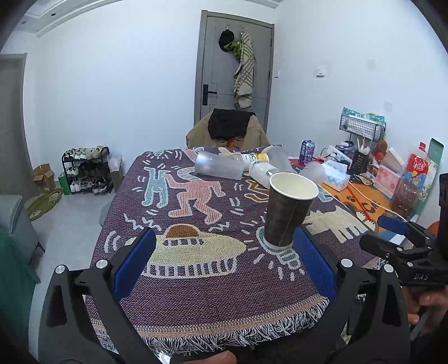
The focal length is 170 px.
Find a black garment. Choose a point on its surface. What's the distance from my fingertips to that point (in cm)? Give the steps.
Where the fingertips would meet: pixel (223, 224), depth ~ 13.1 cm
Black garment: pixel (226, 124), depth ~ 118.3 cm
Ahead = object depth - fingertip depth = 118.3 - 13.1 = 105.2 cm
Right of the fingertips ~ 1.6 cm
Down from the fingertips ~ -42.5 cm
Distance = sqrt(ahead**2 + right**2 + down**2) = sqrt(105.2**2 + 1.6**2 + (-42.5)**2) = 113.5 cm
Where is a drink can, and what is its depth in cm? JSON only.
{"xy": [307, 151], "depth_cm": 72.0}
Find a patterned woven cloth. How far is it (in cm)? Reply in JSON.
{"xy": [210, 288], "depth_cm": 23.2}
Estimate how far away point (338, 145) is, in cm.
86.5
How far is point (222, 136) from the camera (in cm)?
122.0
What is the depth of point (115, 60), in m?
1.247
